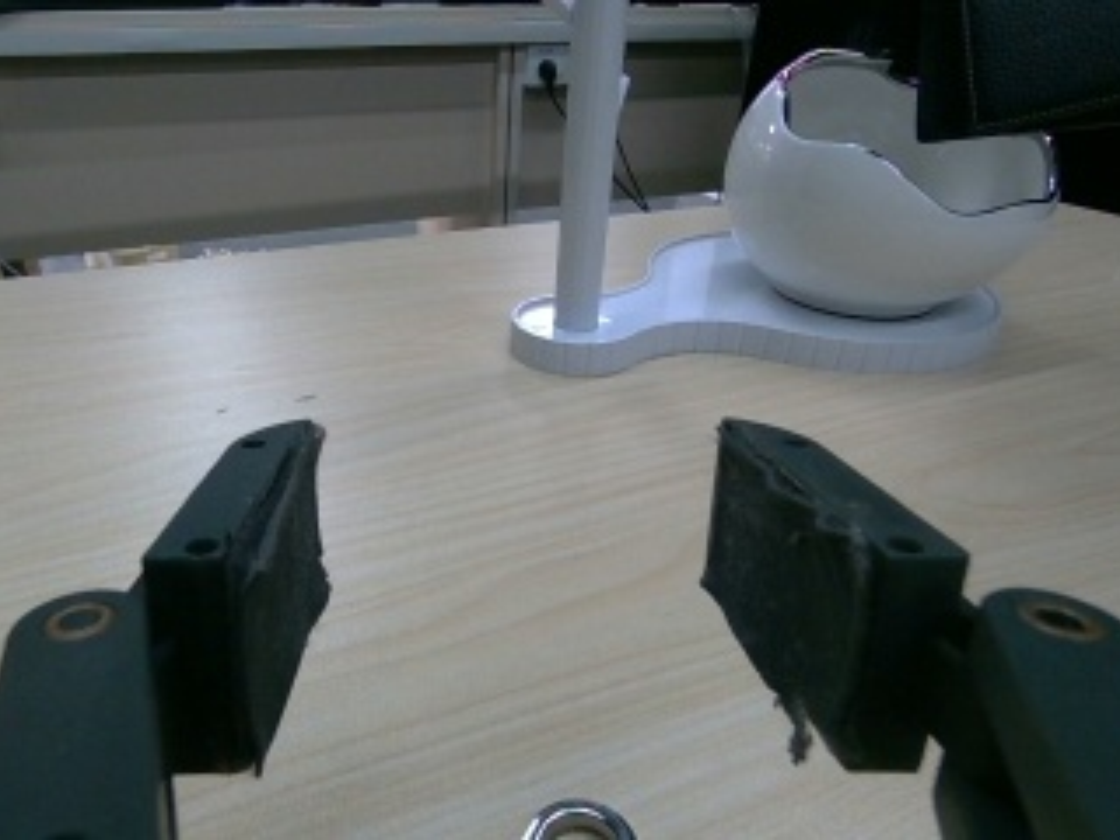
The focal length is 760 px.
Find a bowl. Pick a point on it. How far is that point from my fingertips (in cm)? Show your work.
Where the fingertips would meet: pixel (520, 470), depth ~ 11.4 cm
Bowl: pixel (859, 211), depth ~ 30.7 cm
Ahead = object depth - fingertip depth = 30.7 - 11.4 = 19.3 cm
Right of the fingertips ~ 15.4 cm
Down from the fingertips ~ -9.2 cm
Total distance = sqrt(ahead**2 + right**2 + down**2) = sqrt(19.3**2 + 15.4**2 + (-9.2)**2) = 26.3 cm
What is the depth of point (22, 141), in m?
1.374
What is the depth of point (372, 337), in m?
0.365
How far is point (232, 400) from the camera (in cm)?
30.9
